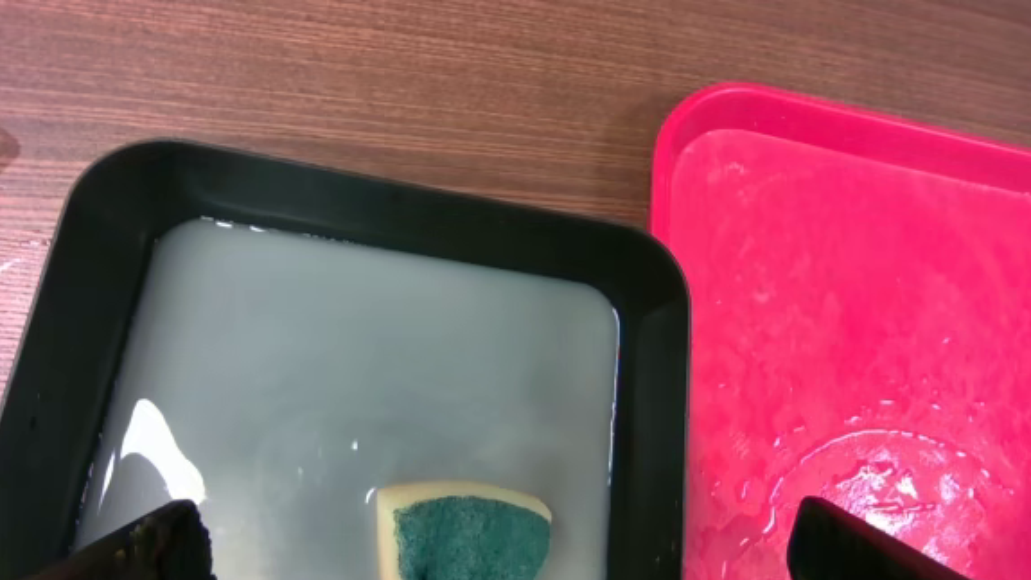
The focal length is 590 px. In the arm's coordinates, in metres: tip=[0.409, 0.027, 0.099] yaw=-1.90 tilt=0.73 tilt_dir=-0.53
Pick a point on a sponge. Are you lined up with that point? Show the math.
Sponge: pixel (500, 550)
Going straight down, the gripper lands at: (448, 507)
Error right in the picture ≈ 0.016 m
Error up in the picture ≈ -0.012 m
Picture right, in the arm's axes = (cos(yaw), sin(yaw)) = (cos(-1.90), sin(-1.90)) = (-0.323, -0.946)
Picture up, in the arm's axes = (-sin(yaw), cos(yaw)) = (0.946, -0.323)
Move = error right * picture right + error up * picture up = 0.016 * (-0.323, -0.946) + (-0.012) * (0.946, -0.323) = (-0.017, -0.011) m
Goal = tip + move = (0.409, 0.027) + (-0.017, -0.011) = (0.392, 0.016) m
Length of the move = sqrt((-0.017)^2 + (-0.011)^2) = 0.02025 m
Lined up (within 0.02 m)? 0.02025 >= 0.02, so no
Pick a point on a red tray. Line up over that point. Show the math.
Red tray: pixel (875, 307)
Going straight down, the gripper lands at: (448, 507)
Error right in the picture ≈ 0.185 m
Error up in the picture ≈ 0.082 m
Picture right, in the arm's axes = (cos(yaw), sin(yaw)) = (cos(-1.90), sin(-1.90)) = (-0.323, -0.946)
Picture up, in the arm's axes = (-sin(yaw), cos(yaw)) = (0.946, -0.323)
Move = error right * picture right + error up * picture up = 0.185 * (-0.323, -0.946) + 0.082 * (0.946, -0.323) = (0.018, -0.201) m
Goal = tip + move = (0.409, 0.027) + (0.018, -0.201) = (0.427, -0.174) m
Length of the move = sqrt(0.018^2 + (-0.201)^2) = 0.202 m
Lined up to begin with (within 0.02 m)? 0.202 >= 0.02, so no
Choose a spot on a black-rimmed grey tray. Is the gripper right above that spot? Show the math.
Black-rimmed grey tray: pixel (654, 413)
Going straight down, the gripper lands at: (448, 507)
Error right in the picture ≈ 0.069 m
Error up in the picture ≈ 0.030 m
Picture right, in the arm's axes = (cos(yaw), sin(yaw)) = (cos(-1.90), sin(-1.90)) = (-0.323, -0.946)
Picture up, in the arm's axes = (-sin(yaw), cos(yaw)) = (0.946, -0.323)
Move = error right * picture right + error up * picture up = 0.069 * (-0.323, -0.946) + 0.030 * (0.946, -0.323) = (0.006, -0.075) m
Goal = tip + move = (0.409, 0.027) + (0.006, -0.075) = (0.415, -0.048) m
Length of the move = sqrt(0.006^2 + (-0.075)^2) = 0.075 m
Lined up (within 0.02 m)? 0.075 >= 0.02, so no
